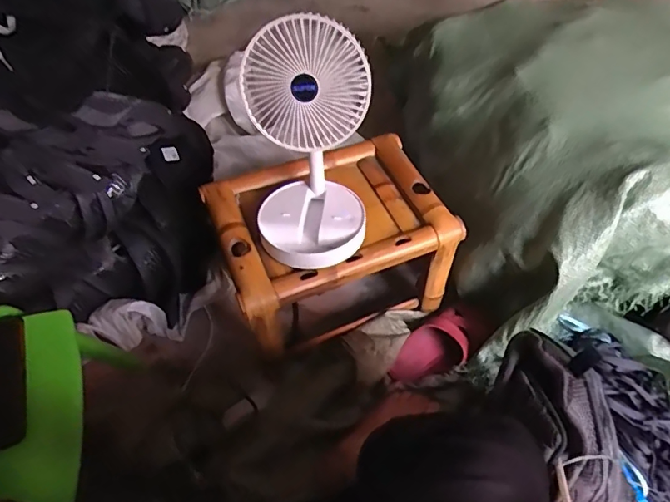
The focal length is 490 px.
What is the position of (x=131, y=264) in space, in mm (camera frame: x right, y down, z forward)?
(-370, 25, 891)

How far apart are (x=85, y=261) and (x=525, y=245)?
71.4 centimetres

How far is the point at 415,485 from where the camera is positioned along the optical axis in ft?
1.24

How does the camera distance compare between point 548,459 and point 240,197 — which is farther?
point 240,197

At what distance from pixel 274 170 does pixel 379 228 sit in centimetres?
22.1

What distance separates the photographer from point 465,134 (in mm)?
934

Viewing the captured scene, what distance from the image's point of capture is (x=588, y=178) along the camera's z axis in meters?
0.71

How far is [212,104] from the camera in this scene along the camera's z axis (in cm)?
138.6

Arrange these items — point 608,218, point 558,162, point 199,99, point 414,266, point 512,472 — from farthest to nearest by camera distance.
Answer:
point 199,99, point 414,266, point 558,162, point 608,218, point 512,472

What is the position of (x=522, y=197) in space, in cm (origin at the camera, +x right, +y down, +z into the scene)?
(29.1, -8.3, 75.9)

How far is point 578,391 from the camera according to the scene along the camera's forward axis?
43.1 centimetres

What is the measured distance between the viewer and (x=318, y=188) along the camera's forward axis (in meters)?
0.79

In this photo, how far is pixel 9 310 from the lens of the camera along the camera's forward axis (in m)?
0.62

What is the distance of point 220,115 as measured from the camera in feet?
4.53

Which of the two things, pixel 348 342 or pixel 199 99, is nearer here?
pixel 348 342

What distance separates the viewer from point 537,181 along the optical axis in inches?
29.67

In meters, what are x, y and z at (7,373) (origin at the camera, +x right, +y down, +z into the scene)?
(-0.364, 0.136, 0.543)

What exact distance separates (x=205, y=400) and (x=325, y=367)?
0.682 ft

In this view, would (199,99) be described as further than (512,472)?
Yes

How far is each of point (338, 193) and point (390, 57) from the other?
0.62 metres

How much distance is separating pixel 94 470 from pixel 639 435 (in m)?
0.79

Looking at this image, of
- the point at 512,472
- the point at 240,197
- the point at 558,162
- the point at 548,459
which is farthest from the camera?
the point at 240,197

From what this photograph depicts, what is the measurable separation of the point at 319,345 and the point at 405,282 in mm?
252
